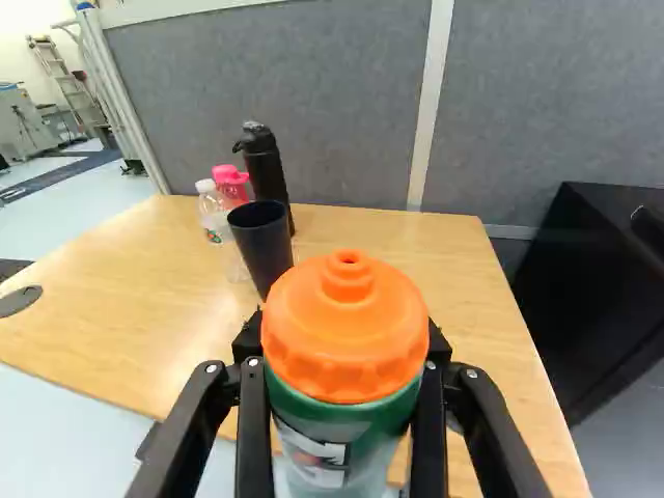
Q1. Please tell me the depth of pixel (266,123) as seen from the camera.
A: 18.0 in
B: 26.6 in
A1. B: 26.6 in

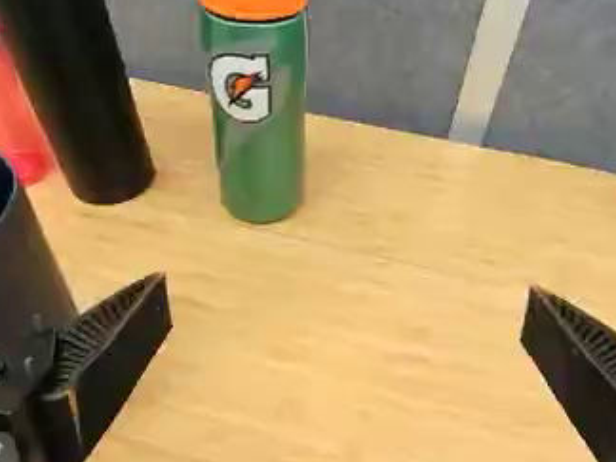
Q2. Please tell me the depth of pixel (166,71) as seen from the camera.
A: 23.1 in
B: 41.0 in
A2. A: 23.1 in

